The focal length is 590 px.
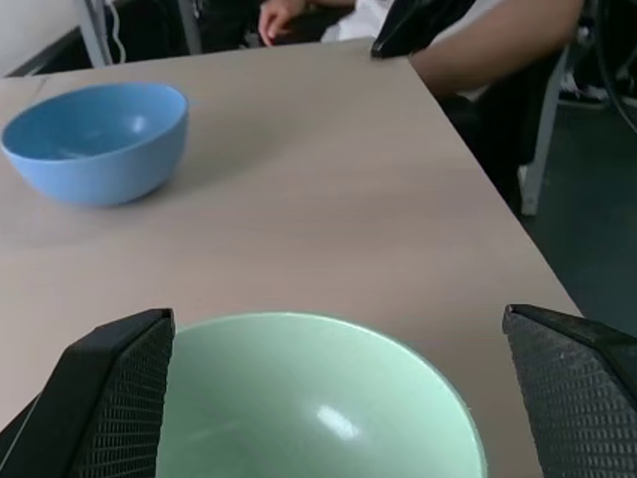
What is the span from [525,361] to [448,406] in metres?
0.082

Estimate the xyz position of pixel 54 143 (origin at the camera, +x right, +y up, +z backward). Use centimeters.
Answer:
(-20.3, 7.4, -44.8)

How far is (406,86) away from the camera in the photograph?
51.3 cm

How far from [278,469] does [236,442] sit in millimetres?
19

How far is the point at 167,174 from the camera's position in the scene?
1.322 ft

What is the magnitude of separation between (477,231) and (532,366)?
270 mm

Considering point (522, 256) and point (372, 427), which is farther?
point (522, 256)

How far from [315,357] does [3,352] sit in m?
0.191

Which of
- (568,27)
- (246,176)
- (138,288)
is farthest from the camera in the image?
(568,27)

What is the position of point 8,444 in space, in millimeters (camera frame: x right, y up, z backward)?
(-34, -22, -61)

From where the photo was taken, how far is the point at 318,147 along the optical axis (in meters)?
0.455

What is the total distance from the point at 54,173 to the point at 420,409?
27.7 cm

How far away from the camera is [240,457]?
0.216 m

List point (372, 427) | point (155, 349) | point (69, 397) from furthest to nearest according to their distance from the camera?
point (372, 427) → point (155, 349) → point (69, 397)

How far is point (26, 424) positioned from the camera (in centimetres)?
6.3

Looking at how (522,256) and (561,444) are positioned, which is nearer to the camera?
(561,444)

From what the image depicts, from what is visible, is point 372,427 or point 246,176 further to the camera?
point 246,176

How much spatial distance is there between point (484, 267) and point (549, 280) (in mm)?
33

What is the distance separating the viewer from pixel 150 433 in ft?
0.277

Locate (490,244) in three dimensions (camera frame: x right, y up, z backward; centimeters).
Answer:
(9.8, -0.4, -34.4)

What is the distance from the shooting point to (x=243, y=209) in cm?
39.2

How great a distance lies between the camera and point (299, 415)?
216 millimetres

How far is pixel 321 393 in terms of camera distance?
0.694 ft
